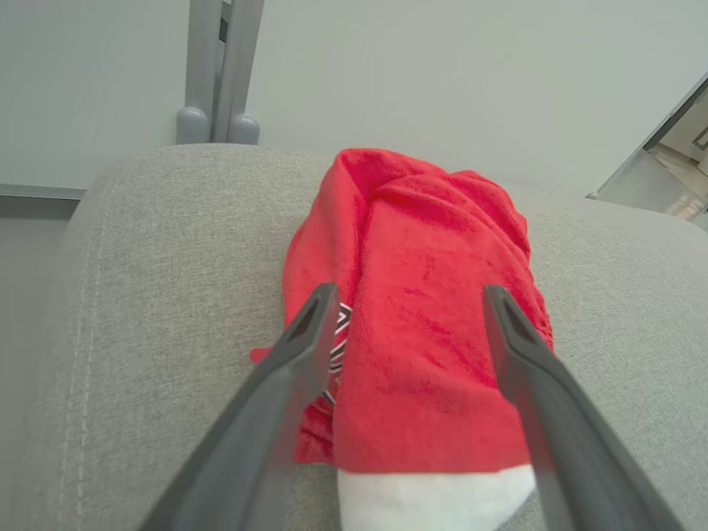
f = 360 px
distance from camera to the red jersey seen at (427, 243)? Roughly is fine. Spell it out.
One hundred sixty-five millimetres.
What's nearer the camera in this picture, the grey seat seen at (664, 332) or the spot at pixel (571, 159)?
The grey seat seen at (664, 332).
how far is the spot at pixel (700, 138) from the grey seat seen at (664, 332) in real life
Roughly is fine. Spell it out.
Four thousand eight hundred seventeen millimetres.
